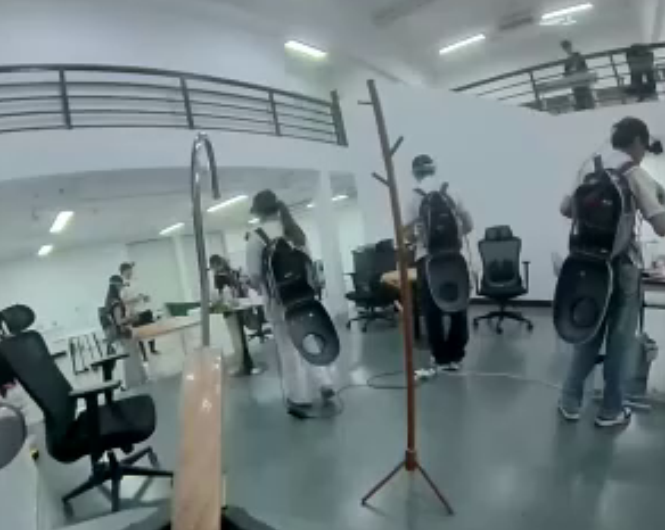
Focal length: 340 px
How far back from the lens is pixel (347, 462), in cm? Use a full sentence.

The estimated depth of pixel (347, 462) from the camera is 189.6 cm.

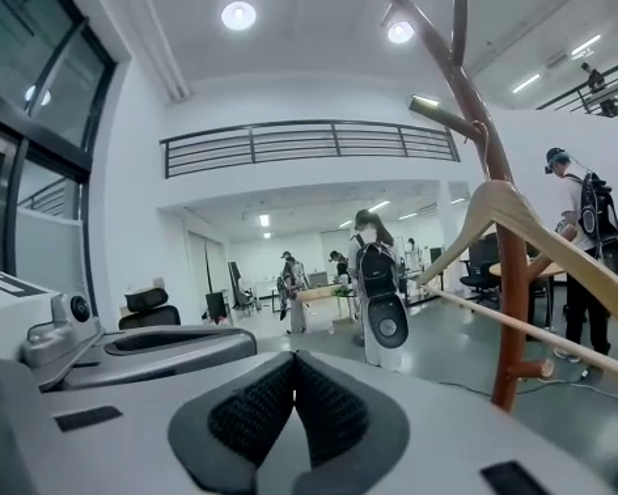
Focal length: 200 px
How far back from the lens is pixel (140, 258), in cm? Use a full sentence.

The estimated depth of pixel (140, 258) from the camera is 219.4 cm.

